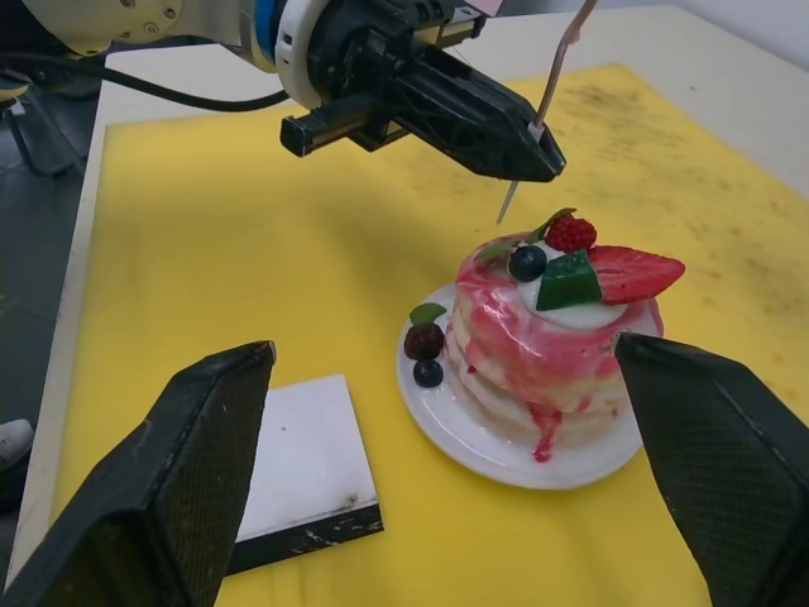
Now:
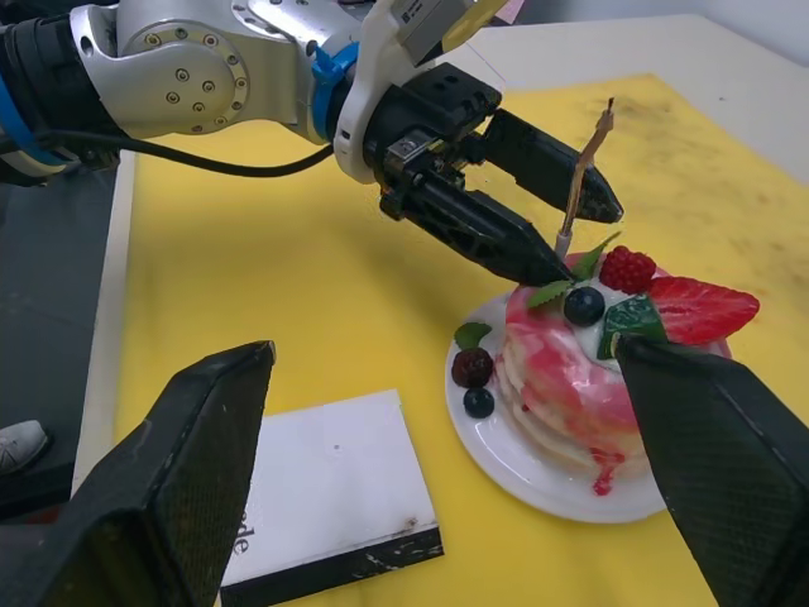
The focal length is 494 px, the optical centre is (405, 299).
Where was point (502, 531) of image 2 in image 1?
[446, 499]
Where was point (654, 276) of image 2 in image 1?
[594, 243]
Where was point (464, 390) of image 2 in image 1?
[414, 361]
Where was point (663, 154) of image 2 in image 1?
[628, 143]
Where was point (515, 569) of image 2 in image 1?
[456, 535]
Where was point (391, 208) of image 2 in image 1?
moved
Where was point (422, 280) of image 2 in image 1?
[382, 262]
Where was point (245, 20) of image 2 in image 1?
out of view
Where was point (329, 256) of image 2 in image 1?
[291, 239]
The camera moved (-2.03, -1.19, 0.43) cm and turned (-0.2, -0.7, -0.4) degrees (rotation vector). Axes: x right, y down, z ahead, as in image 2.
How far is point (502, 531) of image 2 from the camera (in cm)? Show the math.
Match in image 1: (446, 499)
Lens distortion: small
Corrected for the turn = (446, 499) rotated by (0.2, 0.7, 0.4) degrees = (451, 498)
Shift in x = 451 − 502 = -51 px
Pixels from centre = 451 − 405 = 46 px
Depth = (focal length × move right − pixels from centre × move ahead) ÷ shift = (494 × (-2.03) − 46 × 0.43) ÷ (-51) = (-1002.82 − 19.78) ÷ (-51) = -1022.6 ÷ (-51) = 20.1 cm
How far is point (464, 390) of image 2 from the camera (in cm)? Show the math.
Match in image 1: (414, 361)
Lens distortion: small
Corrected for the turn = (414, 361) rotated by (0.2, 0.7, 0.4) degrees = (420, 359)
Shift in x = 420 − 464 = -44 px
Pixels from centre = 420 − 405 = 15 px
Depth = (focal length × move right − pixels from centre × move ahead) ÷ shift = (494 × (-2.03) − 15 × 0.43) ÷ (-44) = (-1002.82 − 6.45) ÷ (-44) = -1009.27 ÷ (-44) = 22.9 cm
